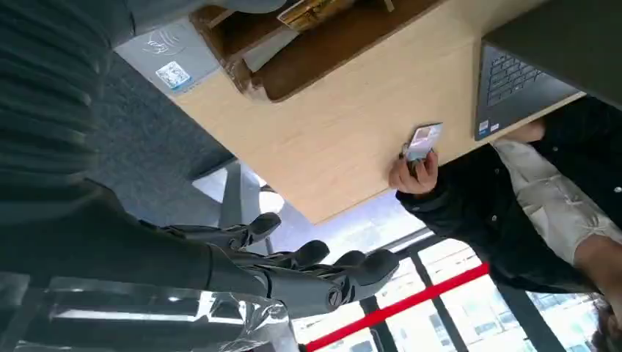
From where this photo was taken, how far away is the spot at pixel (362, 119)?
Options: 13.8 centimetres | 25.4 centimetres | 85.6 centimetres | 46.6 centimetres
46.6 centimetres
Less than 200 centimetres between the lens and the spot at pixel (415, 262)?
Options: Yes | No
No
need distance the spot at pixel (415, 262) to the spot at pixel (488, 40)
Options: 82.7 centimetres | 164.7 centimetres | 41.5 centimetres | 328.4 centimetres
328.4 centimetres
